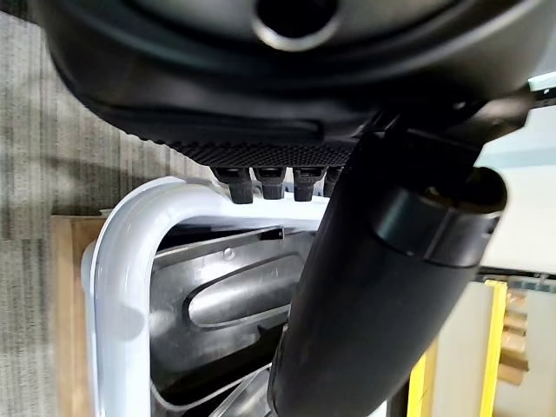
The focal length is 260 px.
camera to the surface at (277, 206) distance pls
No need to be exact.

0.22 m

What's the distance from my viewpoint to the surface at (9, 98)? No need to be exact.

0.42 m

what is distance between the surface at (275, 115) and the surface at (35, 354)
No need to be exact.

0.66 m

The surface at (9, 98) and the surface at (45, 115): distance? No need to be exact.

0.05 m

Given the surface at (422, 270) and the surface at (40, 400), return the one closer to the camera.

The surface at (422, 270)

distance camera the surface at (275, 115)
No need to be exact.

0.06 m

